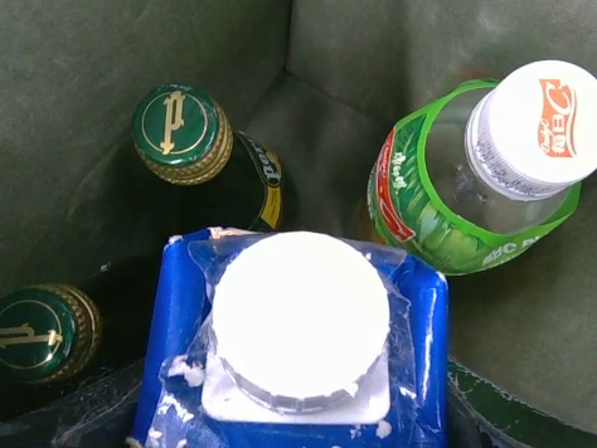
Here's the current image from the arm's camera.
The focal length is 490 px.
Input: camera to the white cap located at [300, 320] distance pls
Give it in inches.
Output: 3.0 inches
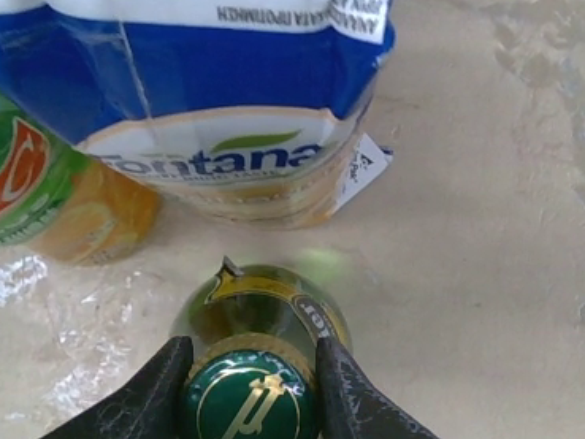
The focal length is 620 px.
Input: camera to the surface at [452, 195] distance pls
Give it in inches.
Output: 12.2 inches
